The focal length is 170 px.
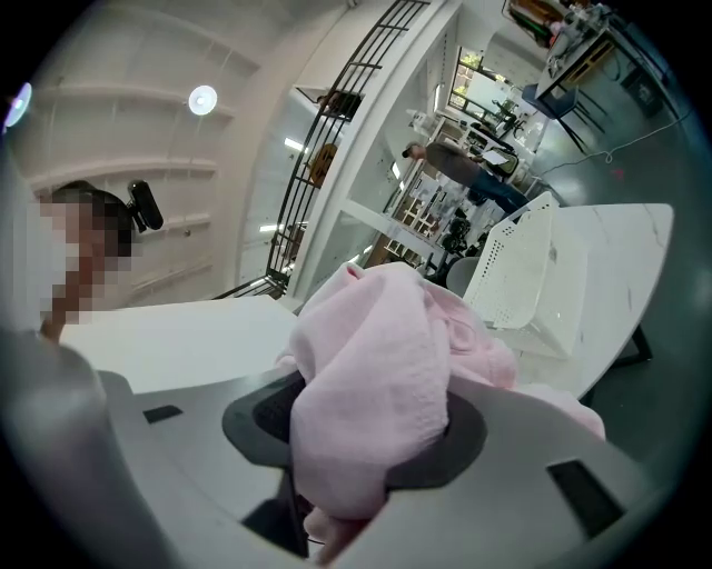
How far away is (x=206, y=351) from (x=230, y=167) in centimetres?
492.8

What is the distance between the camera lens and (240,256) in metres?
4.65

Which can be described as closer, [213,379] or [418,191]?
[213,379]

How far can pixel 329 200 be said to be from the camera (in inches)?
114.28

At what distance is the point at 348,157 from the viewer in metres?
2.51

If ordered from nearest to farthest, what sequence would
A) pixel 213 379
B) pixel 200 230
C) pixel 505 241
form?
pixel 505 241
pixel 213 379
pixel 200 230

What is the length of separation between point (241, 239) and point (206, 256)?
1.76 metres

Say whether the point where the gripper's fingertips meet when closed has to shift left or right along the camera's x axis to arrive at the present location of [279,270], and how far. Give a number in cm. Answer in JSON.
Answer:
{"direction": "left", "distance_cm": 199.8}

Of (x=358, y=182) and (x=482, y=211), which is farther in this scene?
(x=358, y=182)

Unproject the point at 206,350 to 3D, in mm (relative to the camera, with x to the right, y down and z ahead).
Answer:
(-984, 451, 865)

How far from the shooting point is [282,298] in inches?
154.14

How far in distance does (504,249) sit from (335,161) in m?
2.98

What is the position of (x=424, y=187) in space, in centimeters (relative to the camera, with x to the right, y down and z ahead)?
(115.7, -158.1, 243.7)

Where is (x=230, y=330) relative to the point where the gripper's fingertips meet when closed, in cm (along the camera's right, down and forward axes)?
(-94.8, 31.6, 100.7)

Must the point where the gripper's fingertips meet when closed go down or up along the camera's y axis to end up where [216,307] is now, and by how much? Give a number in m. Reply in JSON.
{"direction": "down", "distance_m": 0.160}

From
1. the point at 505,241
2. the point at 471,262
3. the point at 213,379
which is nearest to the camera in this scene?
the point at 505,241

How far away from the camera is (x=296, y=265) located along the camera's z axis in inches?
140.66

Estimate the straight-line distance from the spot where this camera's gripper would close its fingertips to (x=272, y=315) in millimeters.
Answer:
1585

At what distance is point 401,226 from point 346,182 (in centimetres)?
122.2

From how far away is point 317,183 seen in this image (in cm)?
327.0

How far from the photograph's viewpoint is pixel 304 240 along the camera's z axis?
129.60 inches

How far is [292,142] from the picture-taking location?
451.1 cm

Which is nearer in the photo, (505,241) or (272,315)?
(505,241)

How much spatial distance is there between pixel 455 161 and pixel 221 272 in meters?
6.81

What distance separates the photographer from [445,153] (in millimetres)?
1497

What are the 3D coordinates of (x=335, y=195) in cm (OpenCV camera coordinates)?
(-33.7, -159.7, 283.5)

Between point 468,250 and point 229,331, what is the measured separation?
3.58 meters
